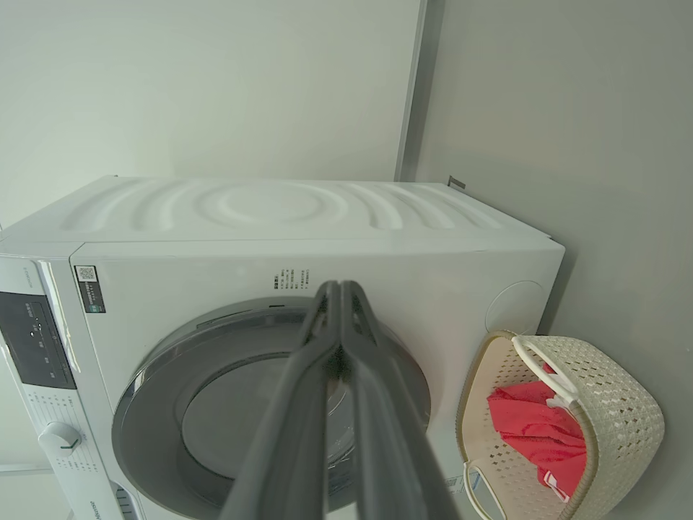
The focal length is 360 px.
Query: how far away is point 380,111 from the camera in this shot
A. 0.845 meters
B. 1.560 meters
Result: A
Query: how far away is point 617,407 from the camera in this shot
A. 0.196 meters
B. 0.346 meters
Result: B
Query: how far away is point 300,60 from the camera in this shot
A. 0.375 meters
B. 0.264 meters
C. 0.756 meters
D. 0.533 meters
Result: C
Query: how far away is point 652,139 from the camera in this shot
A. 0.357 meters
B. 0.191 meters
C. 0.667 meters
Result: A
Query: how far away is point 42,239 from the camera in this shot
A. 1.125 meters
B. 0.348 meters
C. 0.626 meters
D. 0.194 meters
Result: B
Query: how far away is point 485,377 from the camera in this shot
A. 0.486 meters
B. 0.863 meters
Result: A
